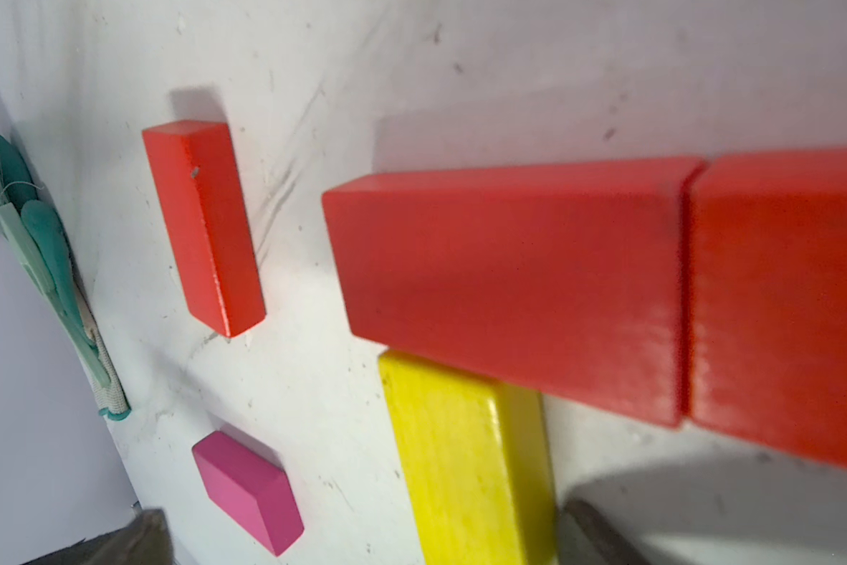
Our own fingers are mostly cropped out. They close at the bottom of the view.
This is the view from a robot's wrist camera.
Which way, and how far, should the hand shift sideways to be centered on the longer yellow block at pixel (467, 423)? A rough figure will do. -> Right: 2cm
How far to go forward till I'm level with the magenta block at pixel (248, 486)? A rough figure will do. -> 7cm
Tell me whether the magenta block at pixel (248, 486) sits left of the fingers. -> Yes
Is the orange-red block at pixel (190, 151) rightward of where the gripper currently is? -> No
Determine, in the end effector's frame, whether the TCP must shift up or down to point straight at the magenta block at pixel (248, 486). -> Down
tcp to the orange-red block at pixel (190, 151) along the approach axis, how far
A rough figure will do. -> 7cm
